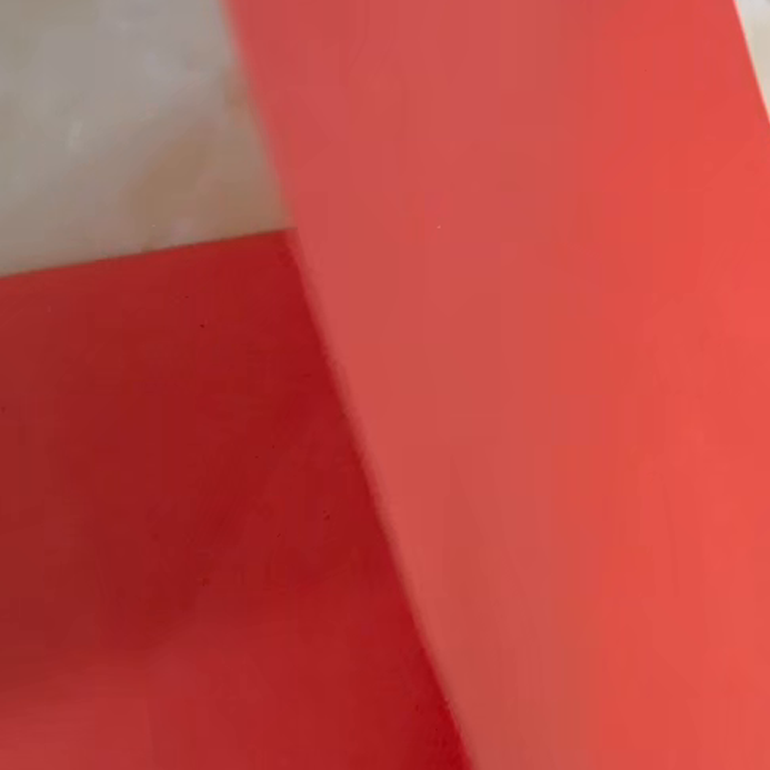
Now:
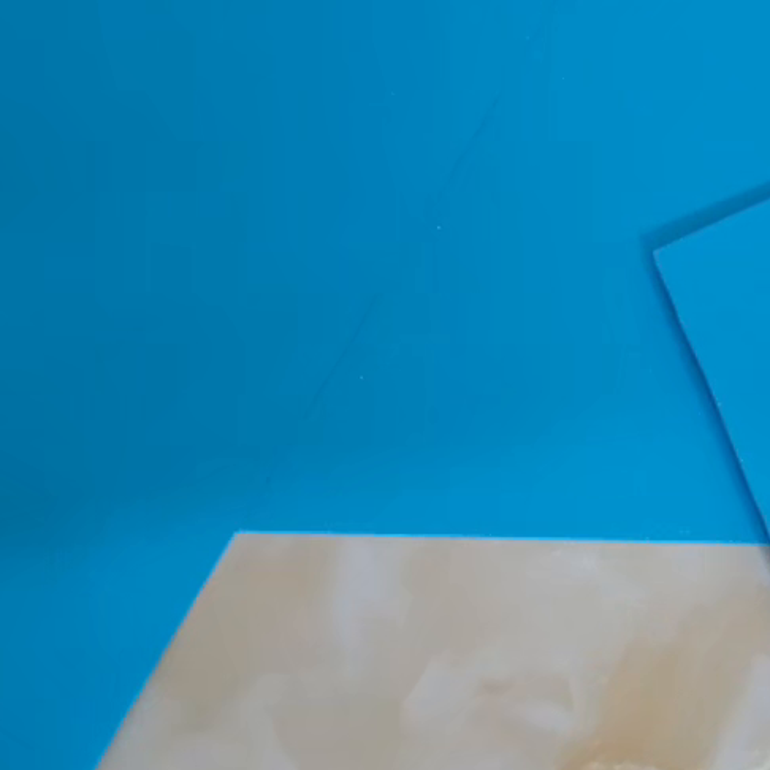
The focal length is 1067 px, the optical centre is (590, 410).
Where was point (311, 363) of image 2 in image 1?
out of view
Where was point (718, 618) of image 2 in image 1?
out of view
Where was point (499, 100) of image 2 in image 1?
out of view
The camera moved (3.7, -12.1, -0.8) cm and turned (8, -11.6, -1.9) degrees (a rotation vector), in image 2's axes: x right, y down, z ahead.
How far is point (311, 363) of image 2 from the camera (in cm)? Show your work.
In image 1: out of view, so can't triangulate
Depth by eye ≈ 19.1 cm
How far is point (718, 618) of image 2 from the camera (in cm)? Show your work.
In image 1: out of view, so can't triangulate
Depth by eye ≈ 21.4 cm
